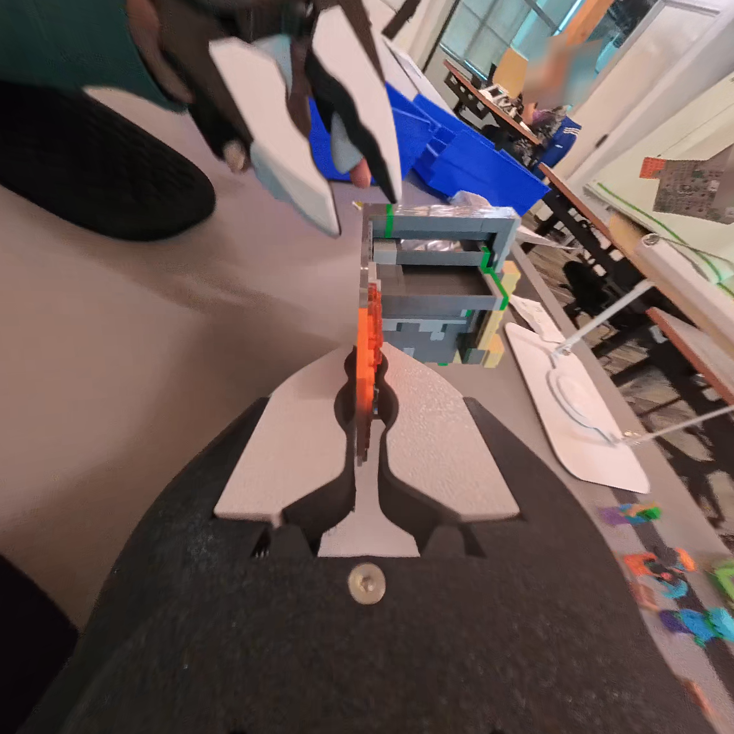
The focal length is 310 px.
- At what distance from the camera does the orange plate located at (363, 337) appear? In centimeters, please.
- 10.1 cm.
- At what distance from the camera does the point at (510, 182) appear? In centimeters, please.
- 63.2 cm.
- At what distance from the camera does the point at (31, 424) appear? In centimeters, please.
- 14.2 cm.
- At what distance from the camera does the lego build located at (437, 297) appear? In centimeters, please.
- 15.2 cm.
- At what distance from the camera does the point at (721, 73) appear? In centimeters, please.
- 340.9 cm.
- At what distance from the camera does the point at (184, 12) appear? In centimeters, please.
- 13.2 cm.
